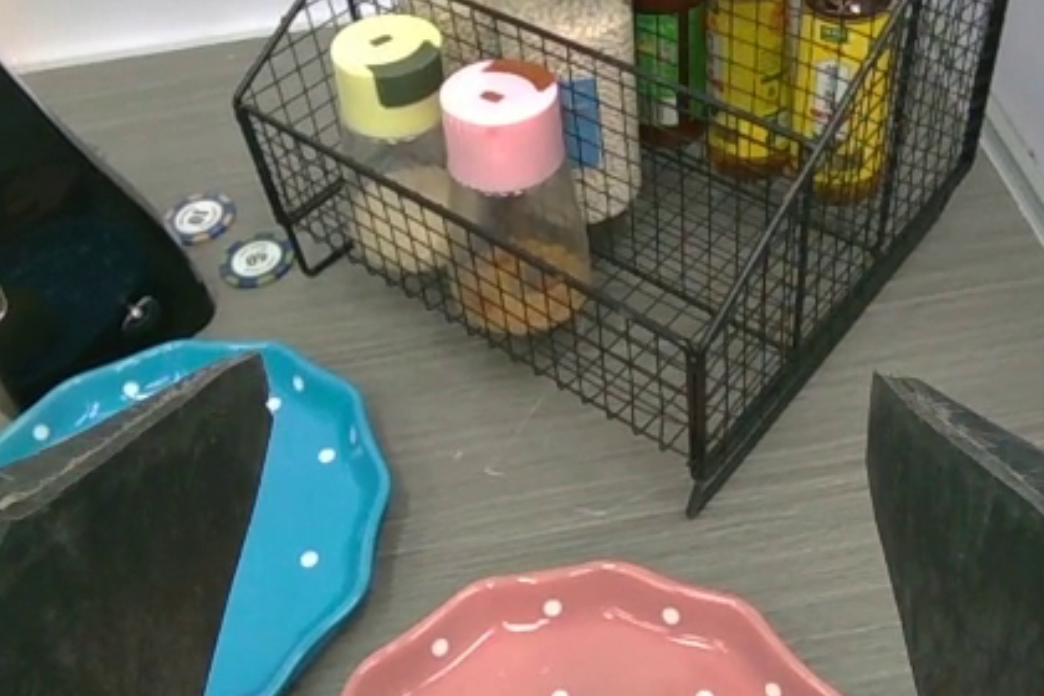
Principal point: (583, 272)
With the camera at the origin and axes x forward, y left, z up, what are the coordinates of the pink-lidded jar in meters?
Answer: (0.422, 0.032, 0.033)
